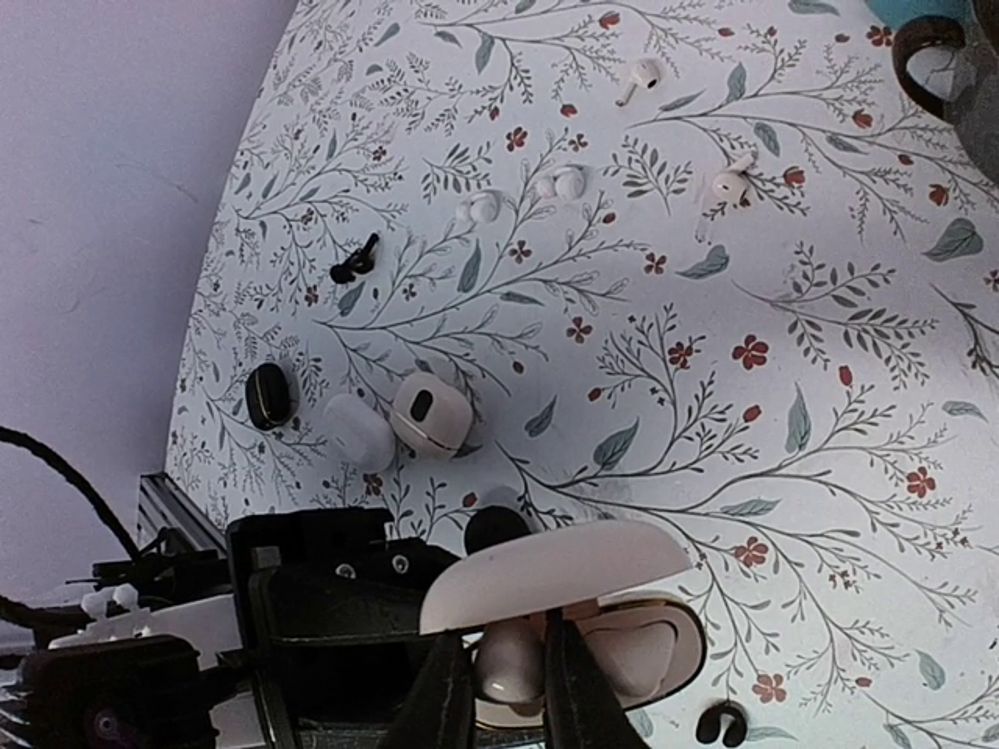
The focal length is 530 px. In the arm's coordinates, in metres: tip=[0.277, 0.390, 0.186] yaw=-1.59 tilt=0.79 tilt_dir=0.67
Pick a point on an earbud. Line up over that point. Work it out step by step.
Earbud: at (511, 654)
Going straight down, the gripper lands at: (508, 644)
Error right in the picture ≈ 0.005 m
Error up in the picture ≈ 0.001 m
Picture right, in the arm's axes = (cos(yaw), sin(yaw)) = (cos(-1.59), sin(-1.59)) = (-0.019, -1.000)
Picture up, in the arm's axes = (-sin(yaw), cos(yaw)) = (1.000, -0.019)
Move = error right * picture right + error up * picture up = 0.005 * (-0.019, -1.000) + 0.001 * (1.000, -0.019) = (0.001, -0.005) m
Target = tip + move = (0.277, 0.390) + (0.001, -0.005) = (0.278, 0.385) m
Length of the move = sqrt(0.001^2 + (-0.005)^2) = 0.005 m
Lined up before moving (within 0.02 m)? 0.005 < 0.02, so yes
